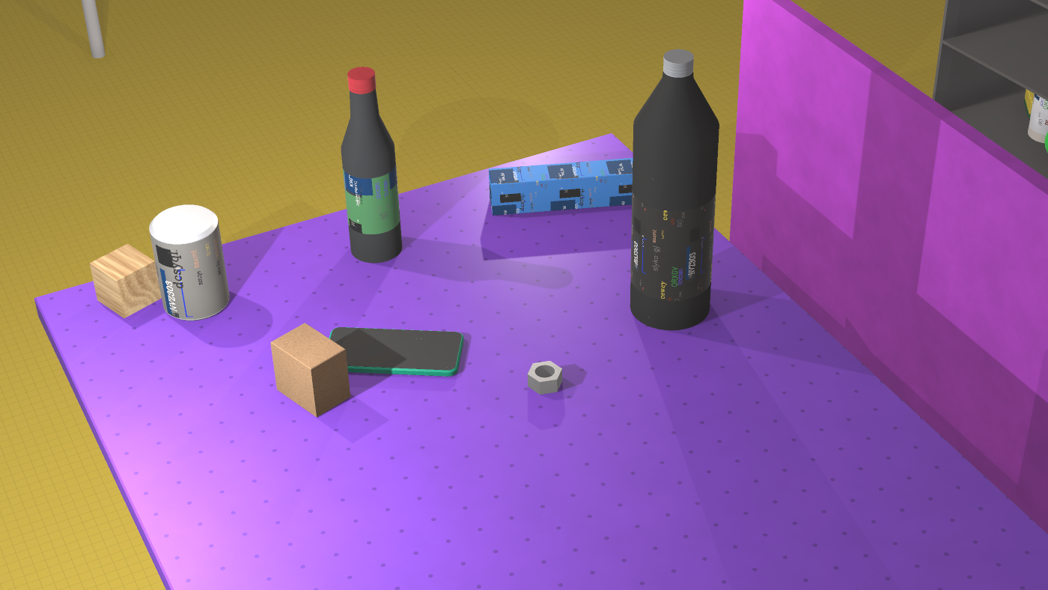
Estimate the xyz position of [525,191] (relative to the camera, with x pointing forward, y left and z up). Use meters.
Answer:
(2.033, -0.001, 0.123)

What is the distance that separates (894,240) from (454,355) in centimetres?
57.8

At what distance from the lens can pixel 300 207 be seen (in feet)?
10.464

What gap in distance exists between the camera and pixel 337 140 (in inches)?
133.19

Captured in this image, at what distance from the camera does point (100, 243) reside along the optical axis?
3107 millimetres

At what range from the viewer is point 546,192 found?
2.038 metres

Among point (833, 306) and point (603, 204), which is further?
point (833, 306)

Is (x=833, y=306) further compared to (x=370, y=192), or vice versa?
(x=833, y=306)

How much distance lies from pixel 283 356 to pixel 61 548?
2.940 feet

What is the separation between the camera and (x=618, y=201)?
205.6cm

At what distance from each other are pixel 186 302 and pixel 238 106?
1687 mm

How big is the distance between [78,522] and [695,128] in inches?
49.30

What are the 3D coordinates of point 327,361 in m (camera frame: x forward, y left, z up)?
(1.729, 0.198, -0.067)

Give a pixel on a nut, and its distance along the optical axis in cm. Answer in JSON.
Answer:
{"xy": [545, 377], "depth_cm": 177.1}

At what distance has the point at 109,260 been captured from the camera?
1.900 m

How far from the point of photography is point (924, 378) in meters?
2.071

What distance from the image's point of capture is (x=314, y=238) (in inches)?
79.46

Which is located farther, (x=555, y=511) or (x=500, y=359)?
(x=500, y=359)

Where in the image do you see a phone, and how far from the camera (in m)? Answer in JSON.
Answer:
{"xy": [400, 350], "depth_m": 1.828}
